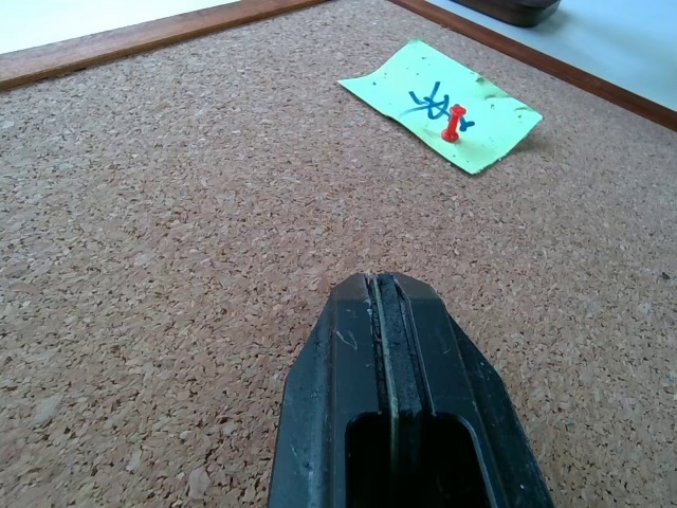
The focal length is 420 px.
**what is distance of pixel (452,143) to the camera**
0.166 m.

**I want to know how far pixel (509,269) is from the camera.**
0.127 m.

**Give me the depth of the red pushpin at (453,122).**
0.164 m.

**What is the distance between the camera and pixel (567,67)?**
0.237 m.

**between pixel (347,30) and pixel (635,437) which is further from camera**
Pixel (347,30).

**Let me know the depth of pixel (261,237).**
0.119 m.

